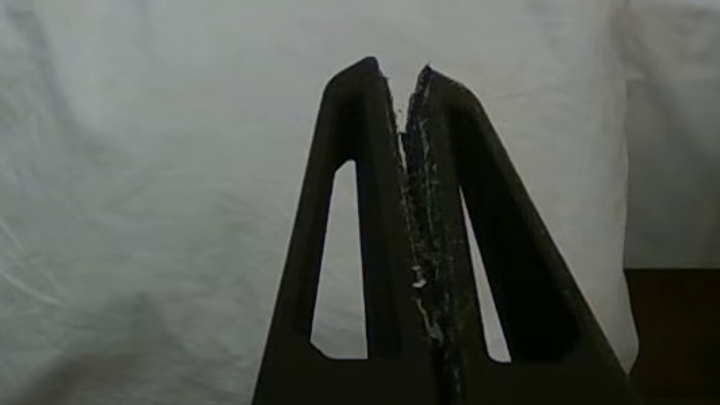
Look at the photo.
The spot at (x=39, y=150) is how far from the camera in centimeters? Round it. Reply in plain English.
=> The spot at (x=39, y=150) sits 46 cm from the camera.
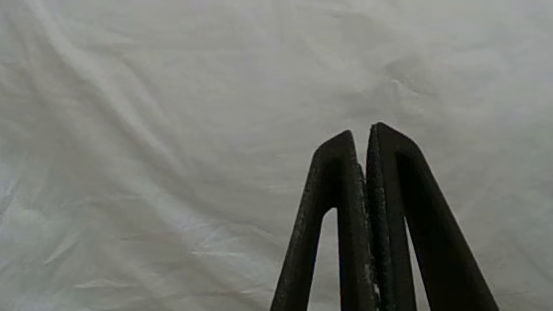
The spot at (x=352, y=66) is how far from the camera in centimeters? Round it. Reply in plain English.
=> The spot at (x=352, y=66) sits 52 cm from the camera.
